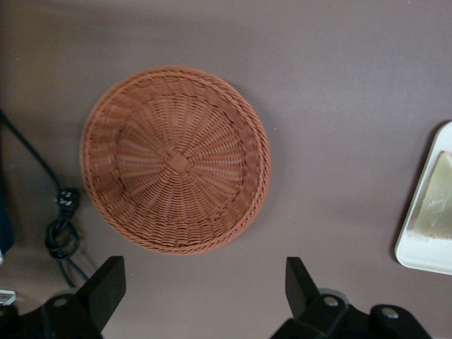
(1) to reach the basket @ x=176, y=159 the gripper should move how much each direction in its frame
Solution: 7.2 centimeters to the left, 2.5 centimeters up and 30.0 centimeters forward
